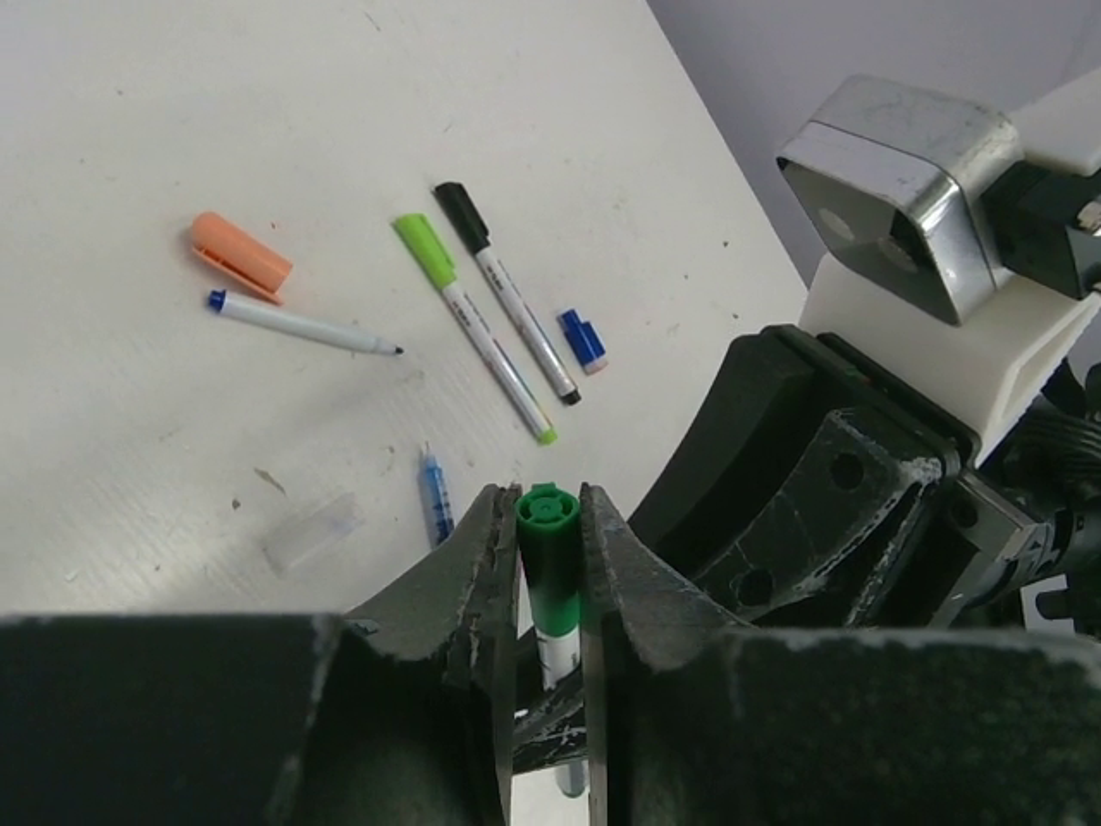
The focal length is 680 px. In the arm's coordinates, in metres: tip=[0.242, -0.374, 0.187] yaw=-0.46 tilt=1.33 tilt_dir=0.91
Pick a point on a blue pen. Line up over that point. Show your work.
Blue pen: at (437, 503)
Spot straight below the gripper: (293, 583)
Offset right in the image ≈ 0.059 m
Offset up in the image ≈ 0.043 m
Image right, in the arm's axes = (cos(yaw), sin(yaw)) = (cos(-0.46), sin(-0.46)) = (0.896, -0.444)
Image up, in the arm's axes = (-sin(yaw), cos(yaw)) = (0.444, 0.896)
Move = offset right * image right + offset up * image up = 0.059 * (0.896, -0.444) + 0.043 * (0.444, 0.896) = (0.072, 0.012) m
Goal = tip + move = (0.242, -0.374) + (0.072, 0.012) = (0.314, -0.362) m
Distance to move = sqrt(0.072^2 + 0.012^2) = 0.073 m
Lined up to begin with (within 0.02 m)? 0.073 >= 0.02, so no
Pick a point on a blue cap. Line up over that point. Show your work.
Blue cap: at (587, 345)
Spot straight below the gripper: (293, 583)
Offset right in the image ≈ 0.143 m
Offset up in the image ≈ 0.150 m
Image right, in the arm's axes = (cos(yaw), sin(yaw)) = (cos(-0.46), sin(-0.46)) = (0.896, -0.444)
Image up, in the arm's axes = (-sin(yaw), cos(yaw)) = (0.444, 0.896)
Move = offset right * image right + offset up * image up = 0.143 * (0.896, -0.444) + 0.150 * (0.444, 0.896) = (0.195, 0.071) m
Goal = tip + move = (0.242, -0.374) + (0.195, 0.071) = (0.437, -0.303) m
Distance to move = sqrt(0.195^2 + 0.071^2) = 0.208 m
Lined up to begin with (within 0.02 m)? 0.208 >= 0.02, so no
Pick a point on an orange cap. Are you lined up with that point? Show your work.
Orange cap: at (224, 245)
Spot straight below the gripper: (293, 583)
Offset right in the image ≈ -0.055 m
Offset up in the image ≈ 0.127 m
Image right, in the arm's axes = (cos(yaw), sin(yaw)) = (cos(-0.46), sin(-0.46)) = (0.896, -0.444)
Image up, in the arm's axes = (-sin(yaw), cos(yaw)) = (0.444, 0.896)
Move = offset right * image right + offset up * image up = -0.055 * (0.896, -0.444) + 0.127 * (0.444, 0.896) = (0.007, 0.138) m
Goal = tip + move = (0.242, -0.374) + (0.007, 0.138) = (0.249, -0.236) m
Distance to move = sqrt(0.007^2 + 0.138^2) = 0.138 m
Lined up (within 0.02 m)? 0.138 >= 0.02, so no
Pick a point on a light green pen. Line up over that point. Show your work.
Light green pen: at (415, 228)
Spot straight below the gripper: (293, 583)
Offset right in the image ≈ 0.029 m
Offset up in the image ≈ 0.180 m
Image right, in the arm's axes = (cos(yaw), sin(yaw)) = (cos(-0.46), sin(-0.46)) = (0.896, -0.444)
Image up, in the arm's axes = (-sin(yaw), cos(yaw)) = (0.444, 0.896)
Move = offset right * image right + offset up * image up = 0.029 * (0.896, -0.444) + 0.180 * (0.444, 0.896) = (0.106, 0.148) m
Goal = tip + move = (0.242, -0.374) + (0.106, 0.148) = (0.348, -0.226) m
Distance to move = sqrt(0.106^2 + 0.148^2) = 0.182 m
Lined up to begin with (within 0.02 m)? 0.182 >= 0.02, so no
